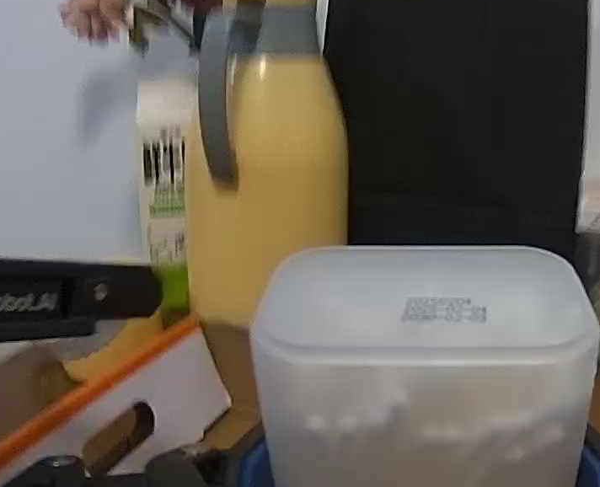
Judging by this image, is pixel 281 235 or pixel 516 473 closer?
pixel 516 473

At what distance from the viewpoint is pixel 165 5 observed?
2.070 feet

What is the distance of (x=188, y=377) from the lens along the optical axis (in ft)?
1.36

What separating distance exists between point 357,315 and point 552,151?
1.501 feet

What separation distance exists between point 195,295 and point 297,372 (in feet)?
1.47

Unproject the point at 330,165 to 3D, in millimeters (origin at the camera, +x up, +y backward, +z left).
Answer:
(61, -494, -23)

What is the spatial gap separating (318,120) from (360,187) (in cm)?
13.2

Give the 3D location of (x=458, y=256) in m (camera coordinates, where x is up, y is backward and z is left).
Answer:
(-0.002, -0.104, -0.027)

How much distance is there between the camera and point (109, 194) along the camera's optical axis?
2.947 ft

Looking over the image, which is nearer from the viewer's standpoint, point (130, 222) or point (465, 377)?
point (465, 377)

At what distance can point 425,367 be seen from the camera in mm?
89

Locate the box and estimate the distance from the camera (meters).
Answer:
[104,409], 0.339 meters

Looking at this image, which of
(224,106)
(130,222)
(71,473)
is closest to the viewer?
(71,473)

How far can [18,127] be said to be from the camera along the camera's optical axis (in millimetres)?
974

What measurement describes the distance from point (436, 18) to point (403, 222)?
0.19m

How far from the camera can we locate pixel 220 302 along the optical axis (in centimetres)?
50.8

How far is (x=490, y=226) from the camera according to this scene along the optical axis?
0.54 metres

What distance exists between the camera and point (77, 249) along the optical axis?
0.96 meters
